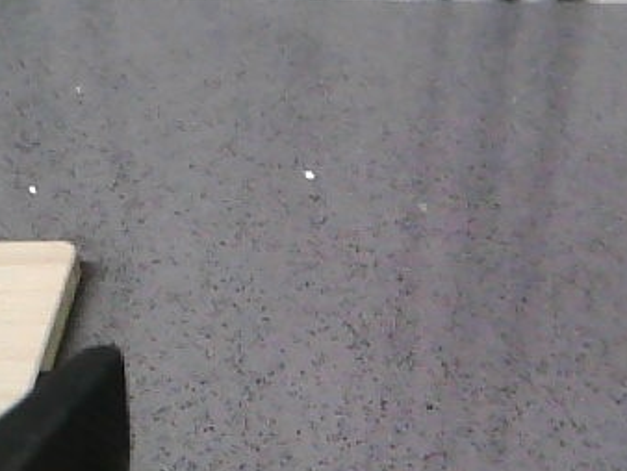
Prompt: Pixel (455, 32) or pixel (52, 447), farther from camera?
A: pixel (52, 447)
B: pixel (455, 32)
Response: B: pixel (455, 32)

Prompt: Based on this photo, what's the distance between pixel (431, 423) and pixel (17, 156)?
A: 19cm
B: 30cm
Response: B: 30cm

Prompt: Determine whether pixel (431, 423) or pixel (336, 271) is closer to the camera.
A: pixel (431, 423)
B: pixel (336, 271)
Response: A: pixel (431, 423)

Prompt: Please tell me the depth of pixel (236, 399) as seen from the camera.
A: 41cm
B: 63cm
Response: A: 41cm

